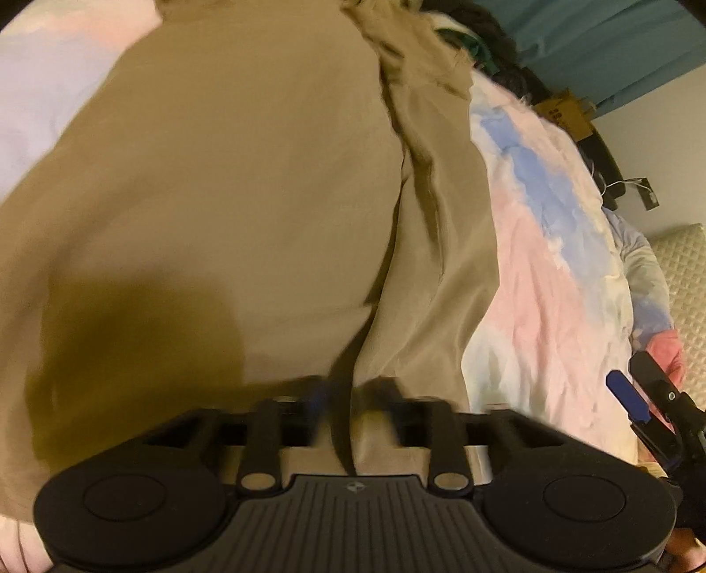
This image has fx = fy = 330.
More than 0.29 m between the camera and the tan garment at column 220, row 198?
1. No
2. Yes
1
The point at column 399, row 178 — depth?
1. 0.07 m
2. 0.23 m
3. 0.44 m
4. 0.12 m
2
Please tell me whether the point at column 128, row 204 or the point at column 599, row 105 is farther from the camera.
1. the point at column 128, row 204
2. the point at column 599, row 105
2
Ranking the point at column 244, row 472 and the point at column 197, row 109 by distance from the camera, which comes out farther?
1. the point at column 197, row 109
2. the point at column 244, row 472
1
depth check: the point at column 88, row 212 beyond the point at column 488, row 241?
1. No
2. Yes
1
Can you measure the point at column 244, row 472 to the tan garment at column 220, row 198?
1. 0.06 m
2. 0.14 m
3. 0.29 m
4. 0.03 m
2
